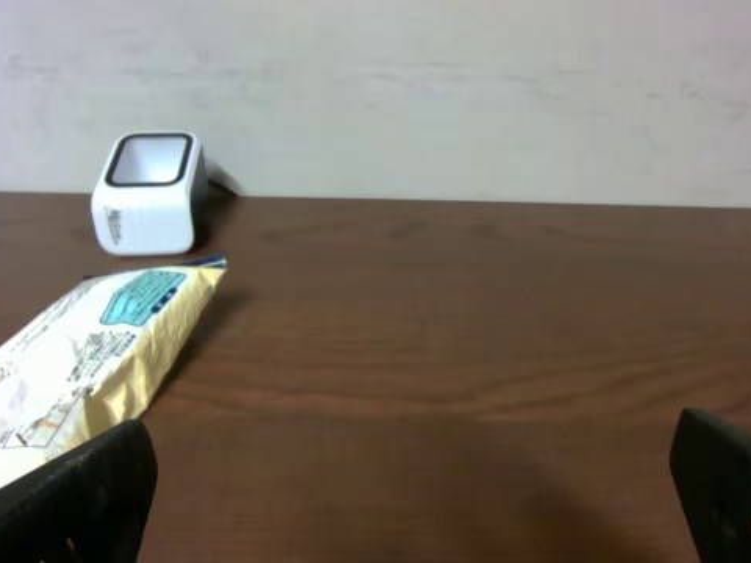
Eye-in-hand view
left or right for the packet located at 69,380 Left.
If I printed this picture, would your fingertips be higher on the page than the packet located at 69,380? No.
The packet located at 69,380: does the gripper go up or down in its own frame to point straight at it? Down.
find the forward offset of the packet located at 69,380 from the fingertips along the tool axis 166 millimeters.
